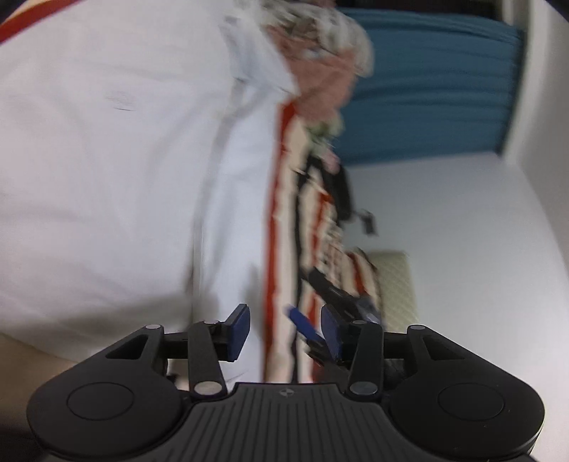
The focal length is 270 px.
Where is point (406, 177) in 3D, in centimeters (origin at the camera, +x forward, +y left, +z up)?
(201.5, -102.1, 59.2)

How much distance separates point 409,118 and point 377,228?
0.94 m

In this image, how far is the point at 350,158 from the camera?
85.60 inches

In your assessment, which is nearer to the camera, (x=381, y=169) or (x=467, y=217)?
(x=467, y=217)

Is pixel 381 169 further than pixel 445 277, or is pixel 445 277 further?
pixel 381 169

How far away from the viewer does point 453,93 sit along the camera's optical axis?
4.798ft

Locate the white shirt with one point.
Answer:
(107, 159)

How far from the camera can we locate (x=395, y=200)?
1.94 m

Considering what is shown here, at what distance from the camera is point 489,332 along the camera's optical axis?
1.26 m

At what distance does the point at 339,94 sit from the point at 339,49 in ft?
0.85

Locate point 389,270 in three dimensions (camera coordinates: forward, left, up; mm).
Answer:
(1596, -668, -140)

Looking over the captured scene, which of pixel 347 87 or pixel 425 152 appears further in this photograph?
pixel 425 152

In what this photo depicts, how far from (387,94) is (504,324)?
5.896 feet

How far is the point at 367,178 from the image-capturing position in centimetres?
212.7

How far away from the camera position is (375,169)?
2152mm

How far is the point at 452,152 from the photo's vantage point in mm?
1955

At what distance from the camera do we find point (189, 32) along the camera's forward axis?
17.9cm

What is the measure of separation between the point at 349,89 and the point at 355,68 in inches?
5.25
